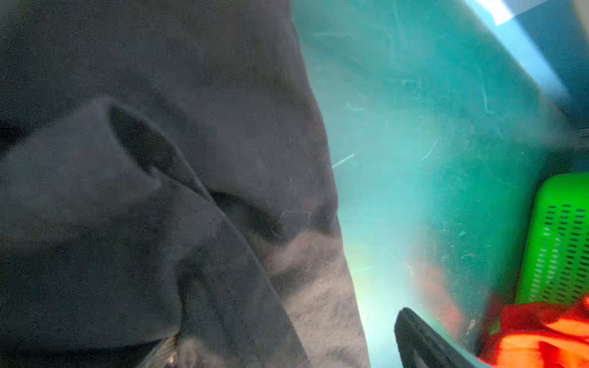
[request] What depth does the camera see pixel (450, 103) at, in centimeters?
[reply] 17.3
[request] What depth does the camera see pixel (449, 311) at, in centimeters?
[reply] 22.7
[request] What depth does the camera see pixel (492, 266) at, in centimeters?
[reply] 26.3
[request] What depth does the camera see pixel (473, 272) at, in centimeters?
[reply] 24.0
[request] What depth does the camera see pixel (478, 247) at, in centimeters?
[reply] 23.7
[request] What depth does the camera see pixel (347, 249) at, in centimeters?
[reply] 14.2
